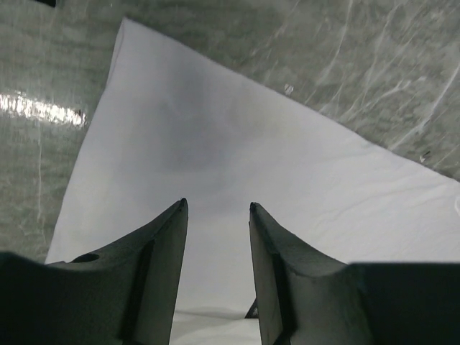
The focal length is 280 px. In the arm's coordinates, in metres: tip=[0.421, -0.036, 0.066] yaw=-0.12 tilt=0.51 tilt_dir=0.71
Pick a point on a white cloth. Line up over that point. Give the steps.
White cloth: pixel (182, 127)
Where the gripper would land: (194, 164)
Gap right in the picture ≈ -0.006 m
Gap up in the picture ≈ 0.027 m
Picture right, in the arm's axes = (cos(yaw), sin(yaw)) = (cos(-0.12), sin(-0.12)) = (0.993, -0.120)
Picture up, in the arm's axes = (-sin(yaw), cos(yaw)) = (0.120, 0.993)
Move = gap right · picture right + gap up · picture up = -0.006 · (0.993, -0.120) + 0.027 · (0.120, 0.993) = (-0.003, 0.028) m
New position = tip + move = (0.421, -0.036) + (-0.003, 0.028) = (0.418, -0.008) m
Distance to move = √((-0.003)² + 0.028²) = 0.028 m
Lined up already (within 0.02 m)? 0.028 ≥ 0.02, so no
